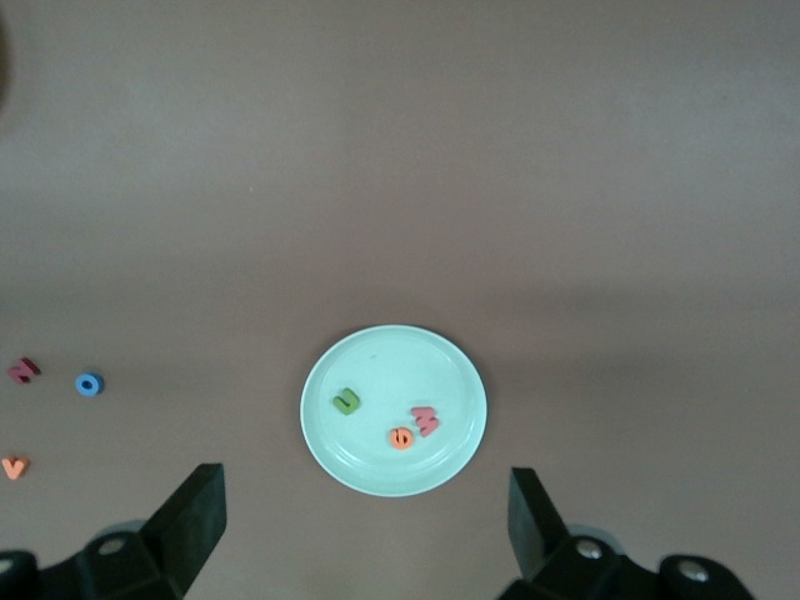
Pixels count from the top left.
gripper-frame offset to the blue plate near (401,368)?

right 1.3 centimetres; down 5.3 centimetres; forward 35.4 centimetres

